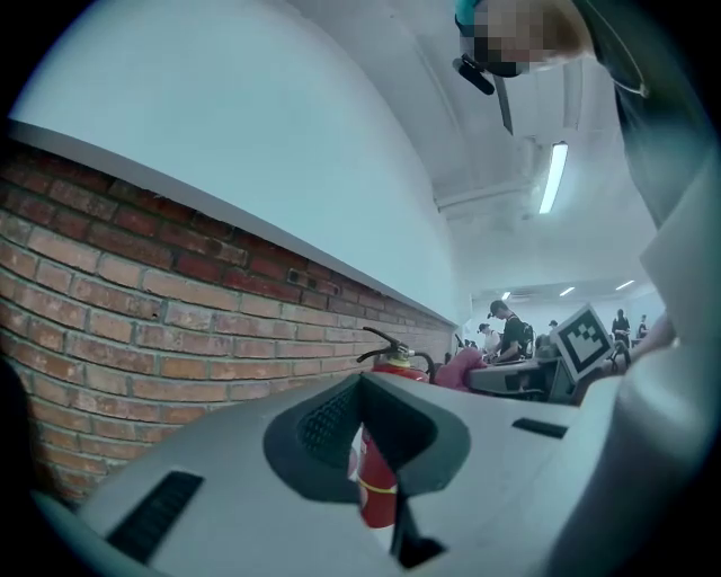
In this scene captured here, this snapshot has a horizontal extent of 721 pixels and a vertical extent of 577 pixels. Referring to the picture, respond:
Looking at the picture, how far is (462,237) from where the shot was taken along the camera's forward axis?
2952 millimetres

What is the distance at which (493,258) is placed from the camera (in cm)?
281.1

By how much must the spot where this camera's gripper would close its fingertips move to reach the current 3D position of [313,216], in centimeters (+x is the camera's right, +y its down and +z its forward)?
(-12.9, -24.3, 31.1)

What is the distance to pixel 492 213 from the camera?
7.354 feet

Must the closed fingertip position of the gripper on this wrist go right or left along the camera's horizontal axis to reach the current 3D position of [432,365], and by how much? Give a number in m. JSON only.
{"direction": "right", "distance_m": 0.176}

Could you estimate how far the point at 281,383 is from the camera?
450 millimetres

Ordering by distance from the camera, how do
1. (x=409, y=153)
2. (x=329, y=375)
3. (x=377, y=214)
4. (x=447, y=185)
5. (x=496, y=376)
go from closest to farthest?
(x=496, y=376) → (x=329, y=375) → (x=377, y=214) → (x=409, y=153) → (x=447, y=185)

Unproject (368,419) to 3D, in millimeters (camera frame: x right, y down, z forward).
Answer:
(6, 85, 95)

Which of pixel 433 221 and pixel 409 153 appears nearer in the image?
pixel 409 153

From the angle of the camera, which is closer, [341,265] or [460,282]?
[341,265]

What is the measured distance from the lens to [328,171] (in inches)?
18.36

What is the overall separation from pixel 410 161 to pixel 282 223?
1.473 m

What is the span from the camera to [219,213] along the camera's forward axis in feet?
0.949

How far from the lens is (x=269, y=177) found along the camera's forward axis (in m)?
0.319

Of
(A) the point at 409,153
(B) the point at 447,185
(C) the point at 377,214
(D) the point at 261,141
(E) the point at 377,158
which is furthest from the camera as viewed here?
(B) the point at 447,185

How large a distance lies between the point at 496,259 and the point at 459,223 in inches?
42.84

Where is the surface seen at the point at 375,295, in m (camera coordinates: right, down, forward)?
(0.085, 0.037, 0.901)

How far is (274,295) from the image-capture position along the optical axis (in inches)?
18.46

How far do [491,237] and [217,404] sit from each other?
4077 mm

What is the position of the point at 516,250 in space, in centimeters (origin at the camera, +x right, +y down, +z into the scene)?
(300.7, -73.3, 255.1)

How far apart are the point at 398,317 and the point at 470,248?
295.2 centimetres

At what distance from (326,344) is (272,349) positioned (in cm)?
20.9

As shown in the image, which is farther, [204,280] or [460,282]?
[460,282]

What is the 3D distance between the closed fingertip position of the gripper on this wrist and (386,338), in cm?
24.2

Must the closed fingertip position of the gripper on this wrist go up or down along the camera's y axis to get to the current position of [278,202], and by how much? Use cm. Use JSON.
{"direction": "up", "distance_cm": 25.0}

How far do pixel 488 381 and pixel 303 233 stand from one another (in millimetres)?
452

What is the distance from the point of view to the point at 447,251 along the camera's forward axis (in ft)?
7.146
